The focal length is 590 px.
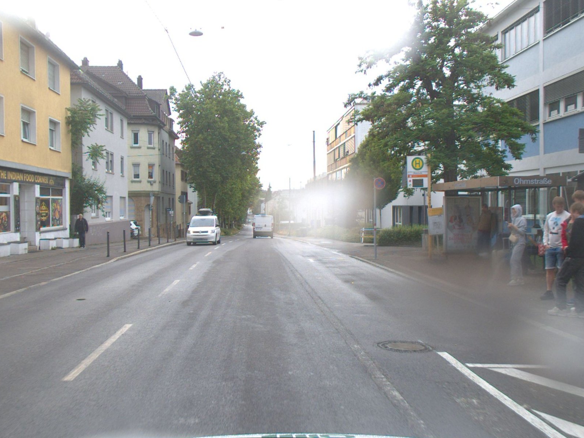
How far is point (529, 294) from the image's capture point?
38.9 feet

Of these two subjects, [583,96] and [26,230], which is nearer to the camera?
[583,96]

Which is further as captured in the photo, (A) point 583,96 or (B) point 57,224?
(B) point 57,224

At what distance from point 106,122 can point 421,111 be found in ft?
85.8

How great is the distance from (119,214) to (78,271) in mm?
27375

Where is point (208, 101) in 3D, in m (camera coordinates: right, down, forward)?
(-8.86, -11.87, 62.11)

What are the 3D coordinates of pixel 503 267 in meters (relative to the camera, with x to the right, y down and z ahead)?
(4.85, 1.06, 13.64)

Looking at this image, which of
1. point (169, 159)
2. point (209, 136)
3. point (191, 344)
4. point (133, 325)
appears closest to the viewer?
point (191, 344)

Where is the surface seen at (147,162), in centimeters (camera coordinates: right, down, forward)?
(-1452, -542, 5877)

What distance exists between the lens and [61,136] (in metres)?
30.0

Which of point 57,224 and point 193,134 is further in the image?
point 193,134

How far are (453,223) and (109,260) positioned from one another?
482 inches

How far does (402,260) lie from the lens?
836 inches

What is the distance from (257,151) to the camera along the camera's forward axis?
205 ft

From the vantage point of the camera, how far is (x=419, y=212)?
47.3m

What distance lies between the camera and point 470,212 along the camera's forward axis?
20.6 m

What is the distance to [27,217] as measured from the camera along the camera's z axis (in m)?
26.6

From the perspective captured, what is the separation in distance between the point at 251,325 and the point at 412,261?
41.8 feet

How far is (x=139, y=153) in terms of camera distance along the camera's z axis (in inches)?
2300

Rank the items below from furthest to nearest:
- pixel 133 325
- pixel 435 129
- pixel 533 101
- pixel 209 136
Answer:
pixel 209 136, pixel 533 101, pixel 435 129, pixel 133 325

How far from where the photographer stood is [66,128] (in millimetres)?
30743

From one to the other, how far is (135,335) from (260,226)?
50.7 metres

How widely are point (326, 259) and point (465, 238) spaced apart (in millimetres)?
5254
